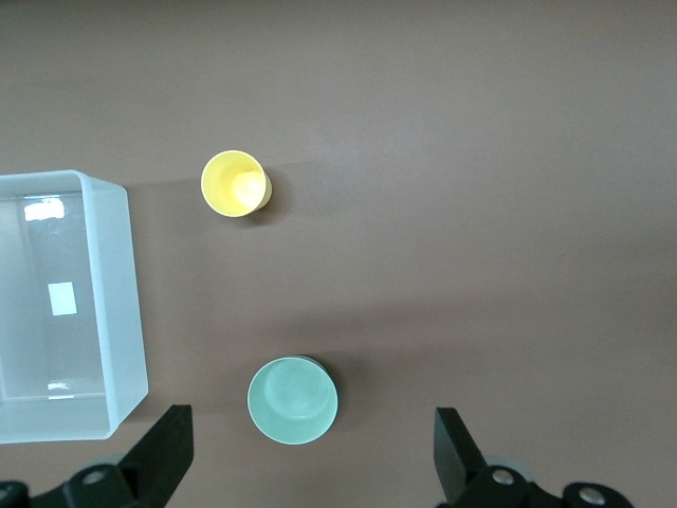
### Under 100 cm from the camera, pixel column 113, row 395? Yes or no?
yes

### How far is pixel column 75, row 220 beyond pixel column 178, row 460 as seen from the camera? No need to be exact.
about 43 cm

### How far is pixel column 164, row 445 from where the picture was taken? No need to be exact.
about 12 cm

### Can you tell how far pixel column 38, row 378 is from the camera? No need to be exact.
about 59 cm

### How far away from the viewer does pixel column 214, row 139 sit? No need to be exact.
about 55 cm

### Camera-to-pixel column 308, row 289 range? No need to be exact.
about 57 cm

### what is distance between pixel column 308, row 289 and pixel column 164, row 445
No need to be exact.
about 44 cm

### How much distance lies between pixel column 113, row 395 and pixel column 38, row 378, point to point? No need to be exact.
about 19 cm

